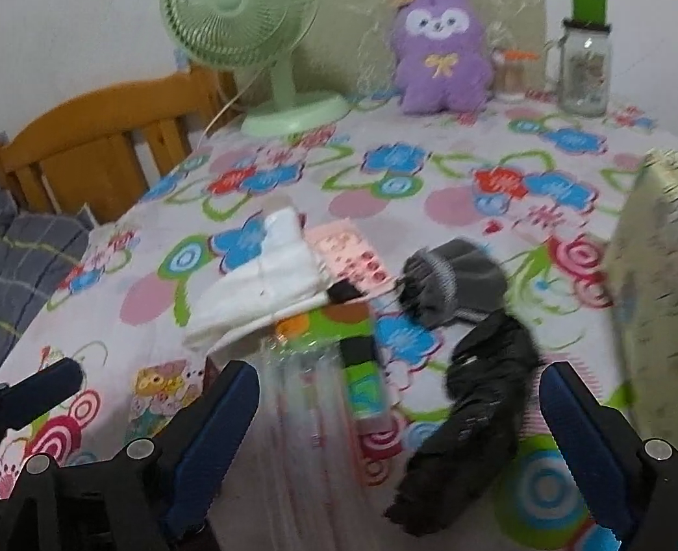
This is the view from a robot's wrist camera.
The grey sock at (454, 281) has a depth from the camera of 8.0in.
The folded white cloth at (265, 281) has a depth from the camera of 8.8in.
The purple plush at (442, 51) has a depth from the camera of 18.5in.
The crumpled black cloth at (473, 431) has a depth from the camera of 5.1in.
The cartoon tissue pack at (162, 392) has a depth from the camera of 7.6in.
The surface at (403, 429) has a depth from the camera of 7.1in.
